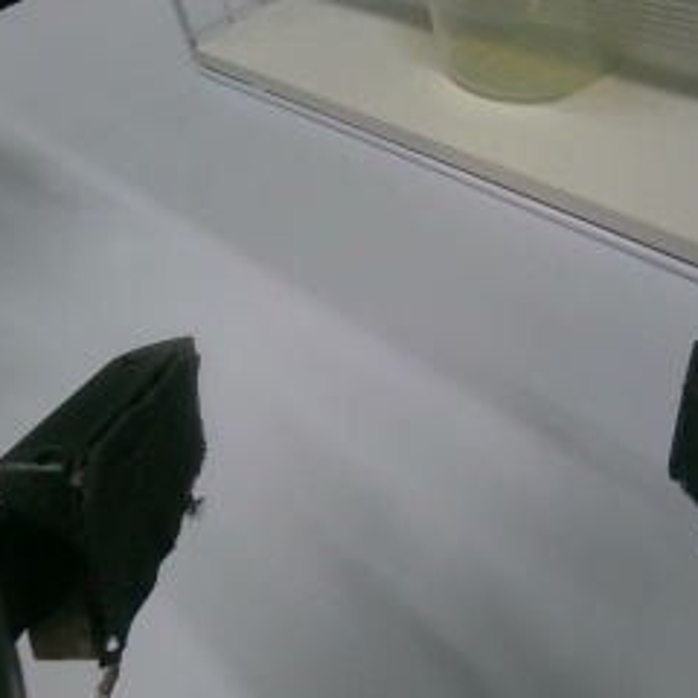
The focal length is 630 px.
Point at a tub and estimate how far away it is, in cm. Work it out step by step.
Location: (522, 45)
Opposite edges: (440, 50), (620, 50)
Apparent size = 620 - 440 = 180 px
Actual size ~ 8.2 cm
Distance = focal length * actual size / apparent size = 630 * 8.2 / 180 = 28.7 cm
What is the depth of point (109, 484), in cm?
7.0
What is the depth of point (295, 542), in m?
0.174
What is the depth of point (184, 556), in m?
0.175
